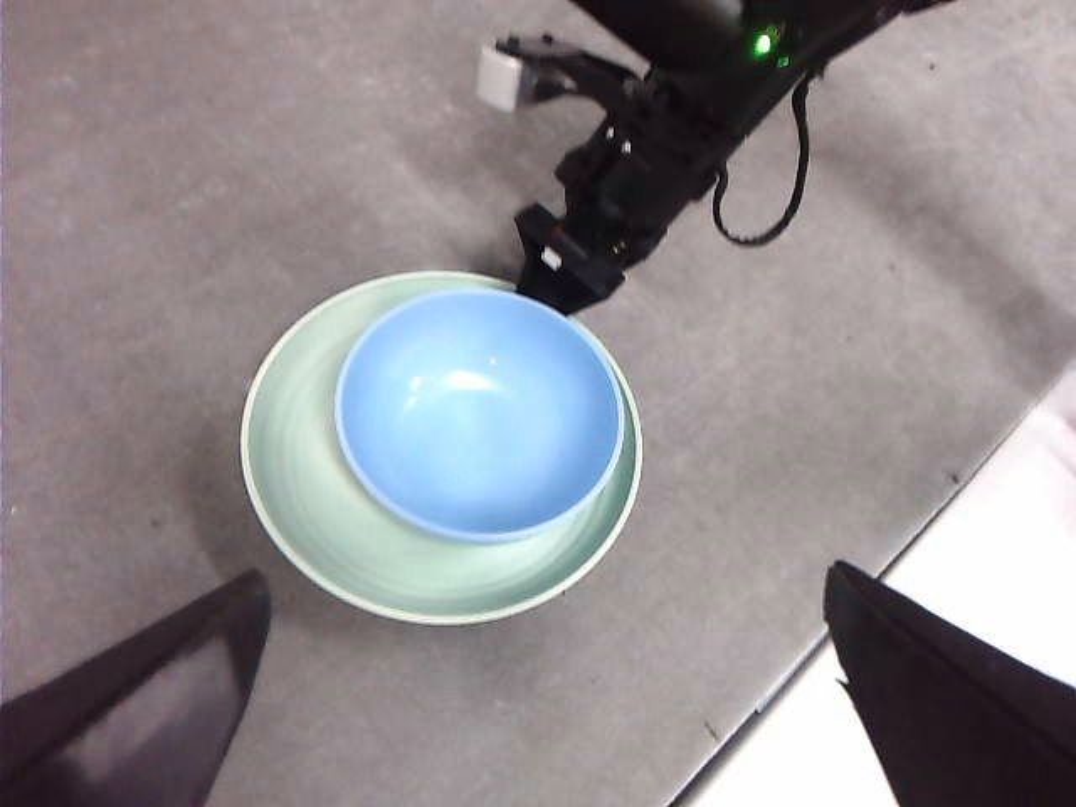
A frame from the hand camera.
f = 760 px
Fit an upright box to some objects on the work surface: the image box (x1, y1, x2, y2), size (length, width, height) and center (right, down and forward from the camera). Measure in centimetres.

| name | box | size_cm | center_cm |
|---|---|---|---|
| light green plate | [240, 271, 642, 624] | [18.1, 16.7, 5.6] | [-4.9, 2.7, 37.5] |

